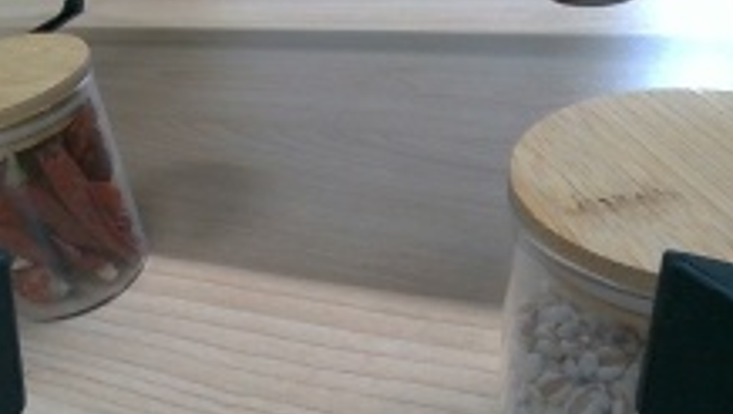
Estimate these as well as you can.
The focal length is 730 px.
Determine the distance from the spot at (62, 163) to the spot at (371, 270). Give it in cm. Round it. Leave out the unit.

11

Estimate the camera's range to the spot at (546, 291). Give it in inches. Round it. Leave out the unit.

6

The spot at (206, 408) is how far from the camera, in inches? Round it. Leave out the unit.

8

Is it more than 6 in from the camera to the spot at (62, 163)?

Yes.

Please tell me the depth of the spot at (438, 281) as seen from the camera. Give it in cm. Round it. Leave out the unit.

26

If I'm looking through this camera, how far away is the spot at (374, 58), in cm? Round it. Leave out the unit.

42

